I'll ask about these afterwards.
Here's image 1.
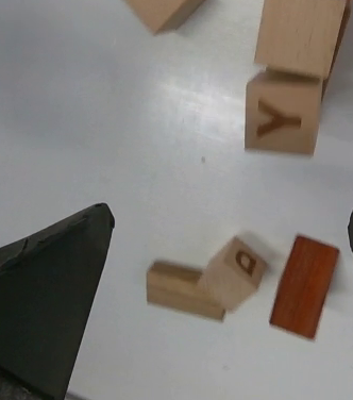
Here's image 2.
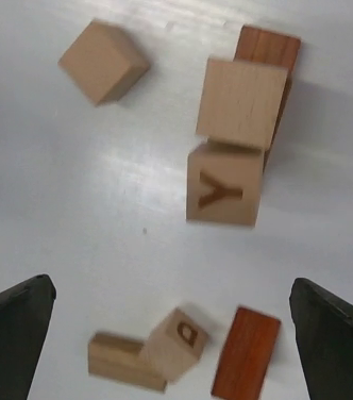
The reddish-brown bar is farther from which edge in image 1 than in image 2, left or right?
left

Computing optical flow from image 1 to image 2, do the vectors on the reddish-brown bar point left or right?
left

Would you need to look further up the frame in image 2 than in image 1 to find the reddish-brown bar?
no

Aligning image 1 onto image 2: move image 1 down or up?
down

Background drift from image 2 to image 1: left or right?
right

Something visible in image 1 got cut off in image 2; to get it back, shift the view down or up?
down

